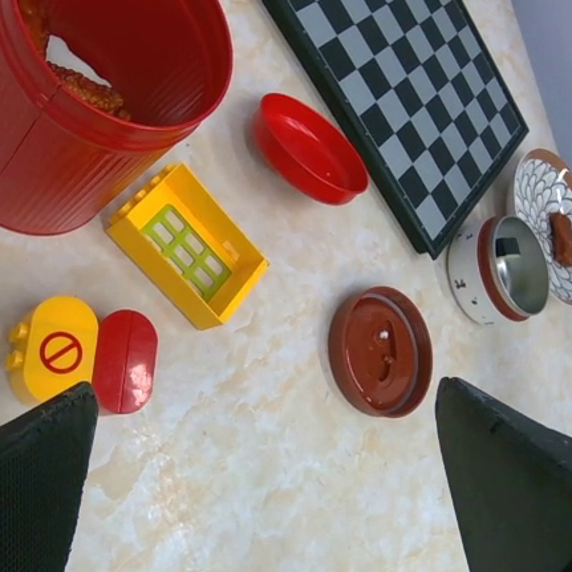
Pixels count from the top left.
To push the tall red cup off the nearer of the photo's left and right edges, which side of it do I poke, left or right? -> Right.
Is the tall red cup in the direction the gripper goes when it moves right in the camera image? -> No.
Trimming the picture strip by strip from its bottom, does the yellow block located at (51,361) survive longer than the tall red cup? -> No.
